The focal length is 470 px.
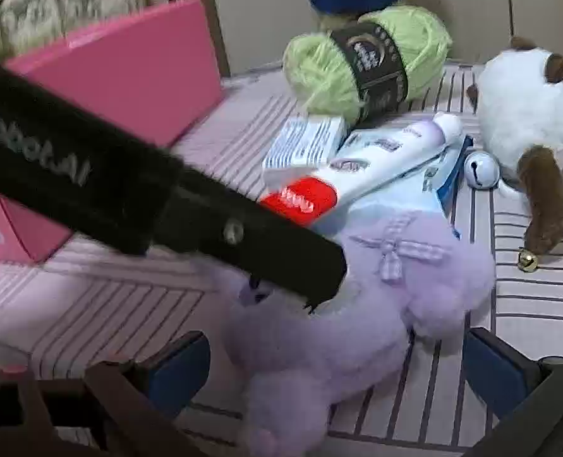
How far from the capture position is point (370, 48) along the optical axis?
1.009ft

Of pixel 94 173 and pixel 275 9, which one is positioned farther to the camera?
pixel 275 9

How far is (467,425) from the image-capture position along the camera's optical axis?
0.422 ft

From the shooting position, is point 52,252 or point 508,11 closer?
point 52,252

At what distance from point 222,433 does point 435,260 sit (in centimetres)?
9.2

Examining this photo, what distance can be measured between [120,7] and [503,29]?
97.3 cm

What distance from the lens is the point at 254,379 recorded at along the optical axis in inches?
5.44

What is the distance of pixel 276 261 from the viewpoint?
10.4 cm

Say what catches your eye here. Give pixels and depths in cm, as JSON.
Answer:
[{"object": "pink box", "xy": [133, 72], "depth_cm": 34.2}]

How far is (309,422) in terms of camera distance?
0.415 ft

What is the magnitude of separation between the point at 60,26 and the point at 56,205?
119.4 cm

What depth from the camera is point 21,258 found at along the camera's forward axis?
10.56 inches

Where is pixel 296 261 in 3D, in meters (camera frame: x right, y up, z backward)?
(0.003, -0.007, -0.107)

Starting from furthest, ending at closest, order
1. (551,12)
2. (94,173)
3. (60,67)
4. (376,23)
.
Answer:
(551,12)
(376,23)
(60,67)
(94,173)

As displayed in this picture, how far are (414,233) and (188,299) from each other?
0.110 m

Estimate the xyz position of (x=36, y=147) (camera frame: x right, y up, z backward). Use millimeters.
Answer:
(-39, 13, -66)

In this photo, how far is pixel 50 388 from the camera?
0.266 ft

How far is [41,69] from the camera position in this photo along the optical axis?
25.8 cm
